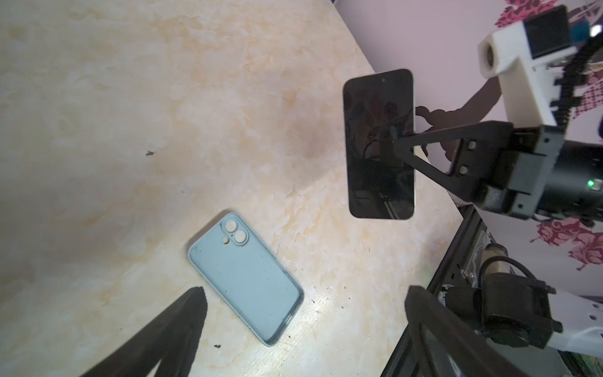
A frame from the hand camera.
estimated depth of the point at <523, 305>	30.5 centimetres
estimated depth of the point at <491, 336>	33.0 centimetres
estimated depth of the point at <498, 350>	45.4 centimetres
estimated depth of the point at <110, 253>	21.6 centimetres
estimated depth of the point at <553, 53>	15.8 centimetres
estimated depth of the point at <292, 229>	32.1 centimetres
